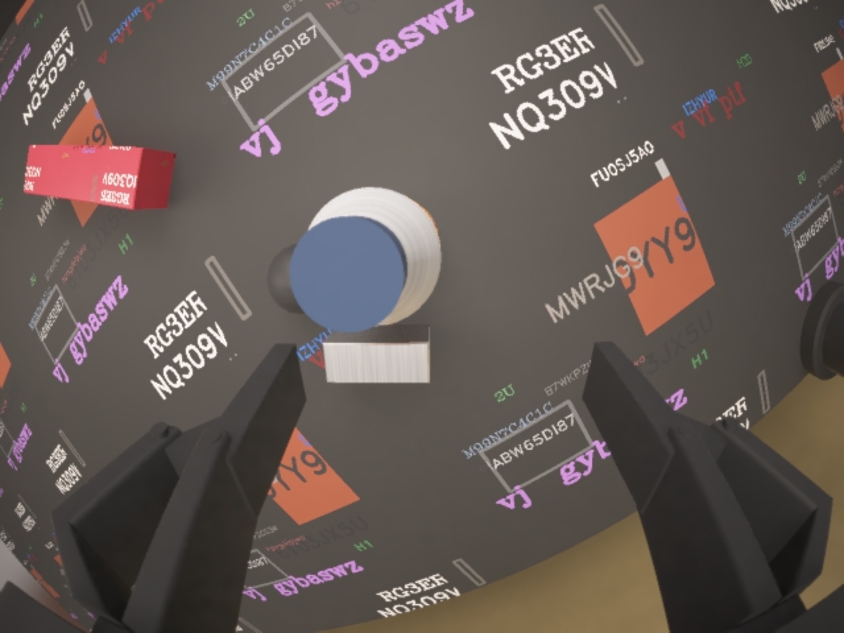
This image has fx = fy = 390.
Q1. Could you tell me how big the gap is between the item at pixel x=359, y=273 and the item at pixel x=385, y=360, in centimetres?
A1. 2.5

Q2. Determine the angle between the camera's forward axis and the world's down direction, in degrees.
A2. 15

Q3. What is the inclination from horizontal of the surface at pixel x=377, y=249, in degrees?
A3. 0

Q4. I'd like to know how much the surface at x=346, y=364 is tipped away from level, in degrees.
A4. 0

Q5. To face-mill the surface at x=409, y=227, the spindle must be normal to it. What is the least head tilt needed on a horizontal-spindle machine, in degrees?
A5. 25

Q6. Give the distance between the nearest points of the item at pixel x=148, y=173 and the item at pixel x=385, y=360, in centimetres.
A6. 14.4

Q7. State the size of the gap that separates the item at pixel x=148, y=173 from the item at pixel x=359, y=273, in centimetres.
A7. 13.4

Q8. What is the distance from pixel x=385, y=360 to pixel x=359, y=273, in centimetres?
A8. 11.0

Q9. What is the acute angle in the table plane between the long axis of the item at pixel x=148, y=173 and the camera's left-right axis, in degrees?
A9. 13

